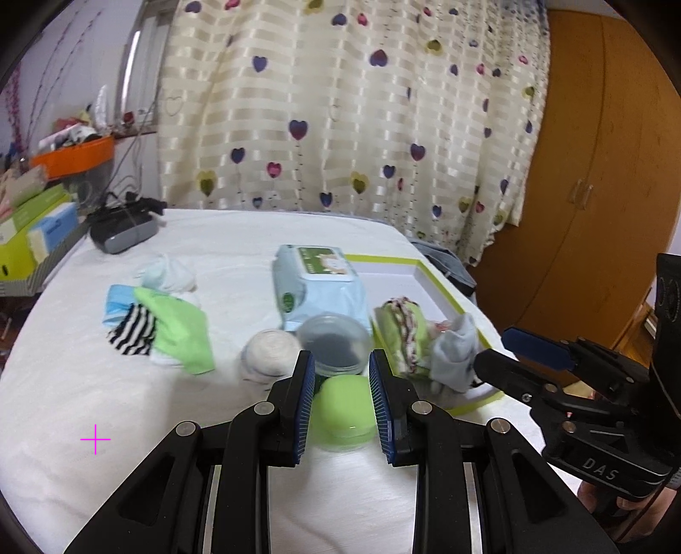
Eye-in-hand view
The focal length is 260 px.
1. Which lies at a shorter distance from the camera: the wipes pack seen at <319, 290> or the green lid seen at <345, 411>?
the green lid
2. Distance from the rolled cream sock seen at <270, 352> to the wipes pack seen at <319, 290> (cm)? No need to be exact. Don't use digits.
eleven centimetres
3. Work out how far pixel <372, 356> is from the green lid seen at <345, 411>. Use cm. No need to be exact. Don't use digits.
eight centimetres
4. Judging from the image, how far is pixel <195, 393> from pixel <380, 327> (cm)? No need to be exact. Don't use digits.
twenty-three centimetres
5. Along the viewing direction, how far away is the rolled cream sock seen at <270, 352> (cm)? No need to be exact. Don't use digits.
eighteen centimetres
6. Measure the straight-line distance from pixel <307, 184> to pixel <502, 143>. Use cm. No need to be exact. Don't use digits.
seventy-seven centimetres
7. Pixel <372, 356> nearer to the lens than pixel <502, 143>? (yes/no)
yes
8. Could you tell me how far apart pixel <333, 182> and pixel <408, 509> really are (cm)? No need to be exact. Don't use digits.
seventy-eight centimetres
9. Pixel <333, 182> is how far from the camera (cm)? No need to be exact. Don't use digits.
seventy-four centimetres
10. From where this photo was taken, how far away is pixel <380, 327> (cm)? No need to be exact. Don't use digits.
thirty-two centimetres
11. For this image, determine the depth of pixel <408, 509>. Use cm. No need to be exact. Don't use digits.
sixteen centimetres
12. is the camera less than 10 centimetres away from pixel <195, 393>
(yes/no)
no
